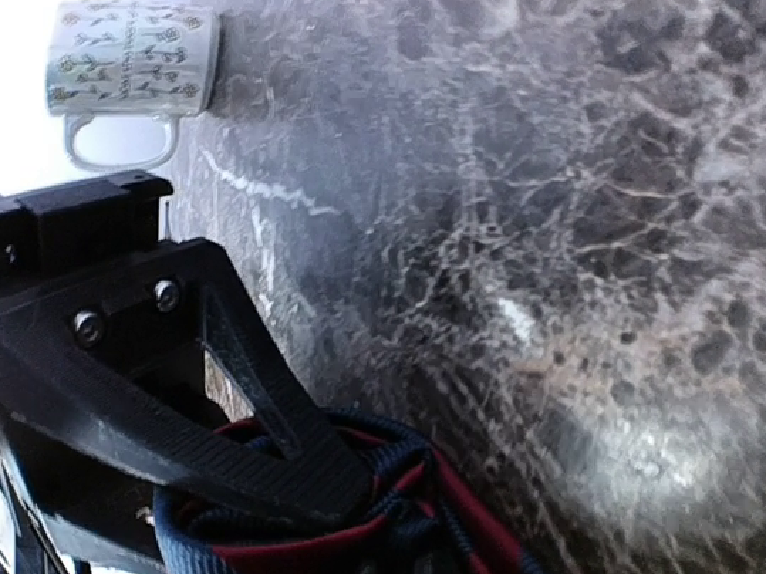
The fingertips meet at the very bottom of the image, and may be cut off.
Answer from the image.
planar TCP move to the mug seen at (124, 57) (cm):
left by 17.4; up by 12.1
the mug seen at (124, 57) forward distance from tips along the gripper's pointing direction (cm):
23.4
